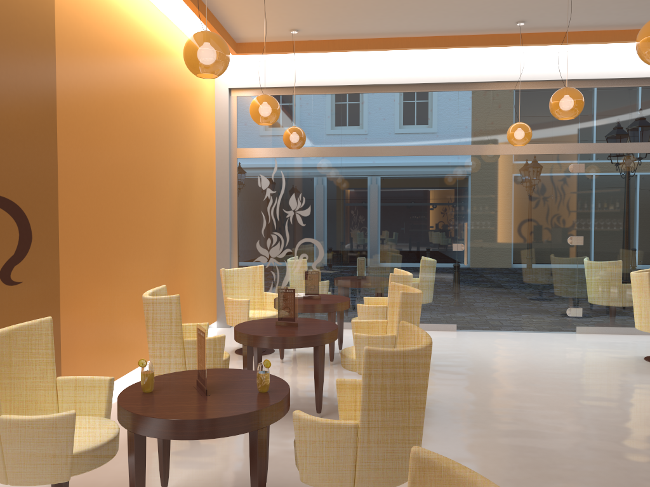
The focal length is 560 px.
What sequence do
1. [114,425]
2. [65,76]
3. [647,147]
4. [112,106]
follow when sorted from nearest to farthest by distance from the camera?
1. [114,425]
2. [65,76]
3. [112,106]
4. [647,147]

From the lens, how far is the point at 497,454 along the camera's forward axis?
148 inches

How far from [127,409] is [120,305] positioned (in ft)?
9.30

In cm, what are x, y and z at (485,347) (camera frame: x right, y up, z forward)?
(199, -129, 701)

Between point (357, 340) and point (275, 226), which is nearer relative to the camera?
point (357, 340)

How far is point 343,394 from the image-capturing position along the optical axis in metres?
3.12

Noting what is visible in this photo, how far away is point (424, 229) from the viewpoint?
8.02 m

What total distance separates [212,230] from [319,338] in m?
4.09

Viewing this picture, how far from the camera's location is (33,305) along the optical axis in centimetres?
395

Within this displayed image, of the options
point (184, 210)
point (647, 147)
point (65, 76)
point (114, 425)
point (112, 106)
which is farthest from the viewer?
point (647, 147)

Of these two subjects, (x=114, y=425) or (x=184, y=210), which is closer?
(x=114, y=425)

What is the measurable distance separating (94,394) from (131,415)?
28.5 inches

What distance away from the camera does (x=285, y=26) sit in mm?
7021

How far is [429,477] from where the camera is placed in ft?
4.23

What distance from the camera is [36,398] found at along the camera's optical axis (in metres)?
3.09

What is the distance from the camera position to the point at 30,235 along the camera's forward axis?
3910 mm

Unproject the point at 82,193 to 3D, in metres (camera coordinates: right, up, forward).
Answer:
(-1.98, 0.41, 4.59)

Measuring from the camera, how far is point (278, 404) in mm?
2744

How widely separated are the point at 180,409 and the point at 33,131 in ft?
8.09

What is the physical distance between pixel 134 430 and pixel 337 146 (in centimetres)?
606

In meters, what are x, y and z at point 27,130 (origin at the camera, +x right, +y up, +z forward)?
(-2.05, 0.78, 3.88)

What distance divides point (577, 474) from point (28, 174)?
410cm

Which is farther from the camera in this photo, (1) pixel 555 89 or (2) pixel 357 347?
(1) pixel 555 89
